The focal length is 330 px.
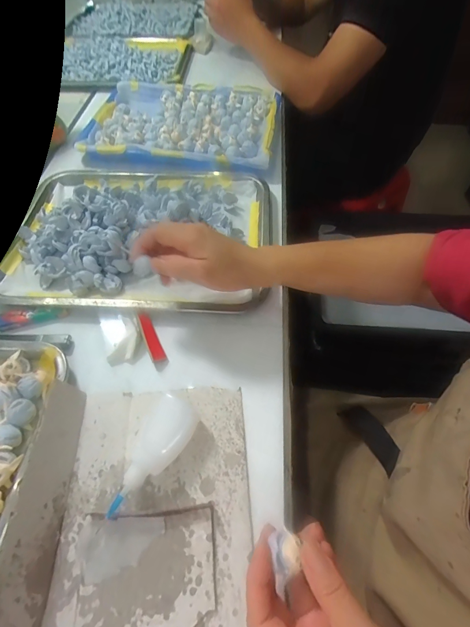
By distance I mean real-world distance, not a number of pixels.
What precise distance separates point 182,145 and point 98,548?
552 millimetres

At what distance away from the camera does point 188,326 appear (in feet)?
1.257

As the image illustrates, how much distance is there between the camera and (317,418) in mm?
464

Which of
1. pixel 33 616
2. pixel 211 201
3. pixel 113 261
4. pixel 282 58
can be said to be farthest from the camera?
pixel 282 58

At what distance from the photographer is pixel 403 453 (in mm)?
284

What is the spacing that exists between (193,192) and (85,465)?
37.7 cm

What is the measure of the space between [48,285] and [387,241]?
0.399 m

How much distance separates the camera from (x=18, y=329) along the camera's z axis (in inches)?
14.87

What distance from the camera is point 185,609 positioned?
0.791 ft

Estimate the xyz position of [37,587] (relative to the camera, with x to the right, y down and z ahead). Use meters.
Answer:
(-0.144, 0.199, 0.242)

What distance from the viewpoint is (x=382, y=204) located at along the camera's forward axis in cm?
104.7

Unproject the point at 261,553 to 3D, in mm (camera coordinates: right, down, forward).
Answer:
(18, 160, 222)

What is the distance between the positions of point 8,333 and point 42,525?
21.3 centimetres

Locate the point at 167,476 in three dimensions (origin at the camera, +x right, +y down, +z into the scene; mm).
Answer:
(-60, 145, 295)

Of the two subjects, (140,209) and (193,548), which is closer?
(193,548)

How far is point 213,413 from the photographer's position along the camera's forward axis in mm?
326

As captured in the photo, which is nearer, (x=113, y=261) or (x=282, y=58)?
(x=113, y=261)

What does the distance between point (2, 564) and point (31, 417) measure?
0.126 metres

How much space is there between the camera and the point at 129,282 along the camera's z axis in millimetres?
426

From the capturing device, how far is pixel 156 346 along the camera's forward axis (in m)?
0.367

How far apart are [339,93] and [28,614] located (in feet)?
3.270

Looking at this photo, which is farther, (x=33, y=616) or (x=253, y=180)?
(x=253, y=180)

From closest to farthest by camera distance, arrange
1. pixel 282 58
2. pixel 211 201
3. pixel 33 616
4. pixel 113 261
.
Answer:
pixel 33 616, pixel 113 261, pixel 211 201, pixel 282 58
